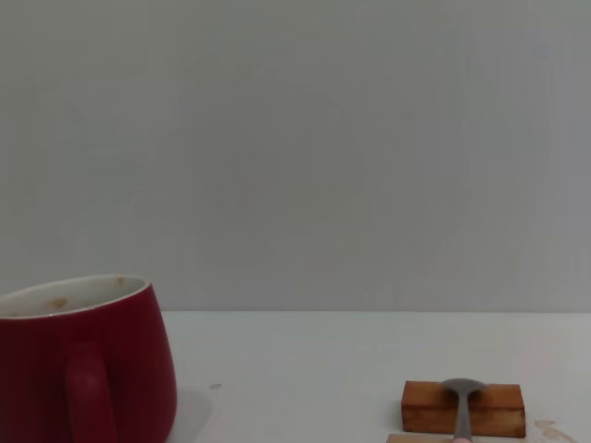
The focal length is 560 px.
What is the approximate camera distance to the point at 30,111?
1.787 ft

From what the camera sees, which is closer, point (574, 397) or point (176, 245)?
point (574, 397)

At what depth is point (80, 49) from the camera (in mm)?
515

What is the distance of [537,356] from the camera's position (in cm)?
36.9

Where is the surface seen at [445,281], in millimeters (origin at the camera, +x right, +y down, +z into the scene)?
(121, 50, 471)

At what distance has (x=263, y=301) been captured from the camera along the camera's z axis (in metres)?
0.518

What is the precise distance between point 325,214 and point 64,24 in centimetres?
29.5

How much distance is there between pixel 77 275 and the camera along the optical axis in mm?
570

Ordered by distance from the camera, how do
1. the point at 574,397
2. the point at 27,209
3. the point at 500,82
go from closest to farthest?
the point at 574,397, the point at 500,82, the point at 27,209

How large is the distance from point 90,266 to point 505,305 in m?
0.393

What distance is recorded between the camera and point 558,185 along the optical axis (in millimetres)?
434

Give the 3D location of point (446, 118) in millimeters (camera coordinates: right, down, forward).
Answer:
(114, -83, 444)

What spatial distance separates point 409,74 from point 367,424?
0.272 metres

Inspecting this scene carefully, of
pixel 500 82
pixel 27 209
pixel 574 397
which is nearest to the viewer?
pixel 574 397

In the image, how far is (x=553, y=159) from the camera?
431 mm

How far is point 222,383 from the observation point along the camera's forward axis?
36.5 cm

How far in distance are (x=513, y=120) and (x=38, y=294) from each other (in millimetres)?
350

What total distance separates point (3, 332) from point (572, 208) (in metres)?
0.393

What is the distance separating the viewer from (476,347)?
391mm

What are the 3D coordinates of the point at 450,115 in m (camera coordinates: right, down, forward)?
(0.117, -0.084, 0.443)

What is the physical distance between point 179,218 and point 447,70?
0.269 metres

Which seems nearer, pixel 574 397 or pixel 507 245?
pixel 574 397

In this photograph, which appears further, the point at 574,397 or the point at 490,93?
the point at 490,93
